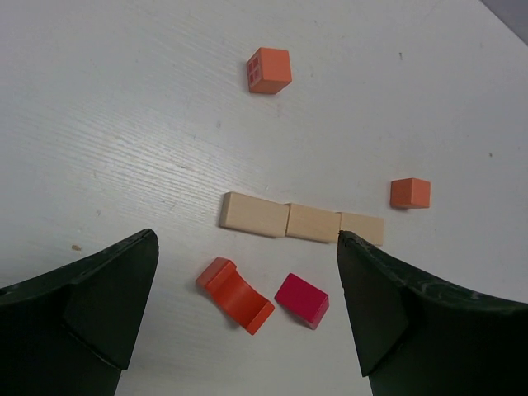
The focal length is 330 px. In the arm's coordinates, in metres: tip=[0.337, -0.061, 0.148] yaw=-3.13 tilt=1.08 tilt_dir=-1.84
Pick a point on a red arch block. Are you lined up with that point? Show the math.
Red arch block: pixel (248, 308)
Where the gripper would land if lowered straight down: (178, 239)
Gap right in the picture ≈ 0.056 m
Gap up in the picture ≈ -0.058 m
Picture right, in the arm's axes = (cos(yaw), sin(yaw)) = (cos(-3.13), sin(-3.13)) = (-1.000, -0.012)
Picture up, in the arm's axes = (-sin(yaw), cos(yaw)) = (0.012, -1.000)
Move = gap right × picture right + gap up × picture up = 0.056 × (-1.000, -0.012) + (-0.058) × (0.012, -1.000) = (-0.057, 0.057) m
Target = tip + move = (0.337, -0.061) + (-0.057, 0.057) = (0.280, -0.004) m
Distance to move = √((-0.057)² + 0.057²) = 0.081 m
Lined up (within 0.02 m)? 0.081 ≥ 0.02, so no
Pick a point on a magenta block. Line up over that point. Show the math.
Magenta block: pixel (298, 296)
Where the gripper would land if lowered straight down: (178, 239)
Gap right in the picture ≈ 0.108 m
Gap up in the picture ≈ -0.051 m
Picture right, in the arm's axes = (cos(yaw), sin(yaw)) = (cos(-3.13), sin(-3.13)) = (-1.000, -0.012)
Picture up, in the arm's axes = (-sin(yaw), cos(yaw)) = (0.012, -1.000)
Move = gap right × picture right + gap up × picture up = 0.108 × (-1.000, -0.012) + (-0.051) × (0.012, -1.000) = (-0.109, 0.050) m
Target = tip + move = (0.337, -0.061) + (-0.109, 0.050) = (0.228, -0.011) m
Distance to move = √((-0.109)² + 0.050²) = 0.120 m
Lined up before moving (within 0.02 m)? 0.120 ≥ 0.02, so no
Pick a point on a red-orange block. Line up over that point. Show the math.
Red-orange block: pixel (268, 66)
Where the gripper would land if lowered straight down: (178, 239)
Gap right in the picture ≈ 0.065 m
Gap up in the picture ≈ 0.150 m
Picture right, in the arm's axes = (cos(yaw), sin(yaw)) = (cos(-3.13), sin(-3.13)) = (-1.000, -0.012)
Picture up, in the arm's axes = (-sin(yaw), cos(yaw)) = (0.012, -1.000)
Move = gap right × picture right + gap up × picture up = 0.065 × (-1.000, -0.012) + 0.150 × (0.012, -1.000) = (-0.063, -0.151) m
Target = tip + move = (0.337, -0.061) + (-0.063, -0.151) = (0.274, -0.212) m
Distance to move = √((-0.063)² + (-0.151)²) = 0.164 m
Lined up before moving (within 0.02 m)? 0.164 ≥ 0.02, so no
